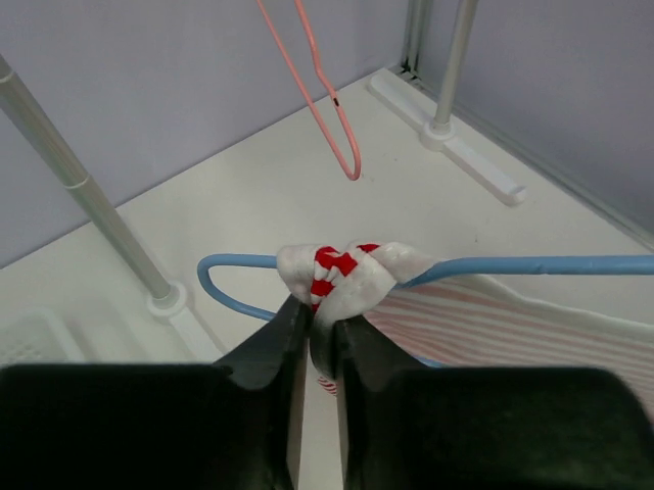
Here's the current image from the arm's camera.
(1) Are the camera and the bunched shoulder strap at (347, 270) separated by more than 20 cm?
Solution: Nope.
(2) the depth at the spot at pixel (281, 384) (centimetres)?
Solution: 7 cm.
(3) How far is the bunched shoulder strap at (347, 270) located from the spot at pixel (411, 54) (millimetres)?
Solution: 838 mm.
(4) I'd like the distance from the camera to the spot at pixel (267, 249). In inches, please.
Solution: 23 in.
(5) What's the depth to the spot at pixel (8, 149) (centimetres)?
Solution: 49 cm.
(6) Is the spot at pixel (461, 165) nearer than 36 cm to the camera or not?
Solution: Nope.
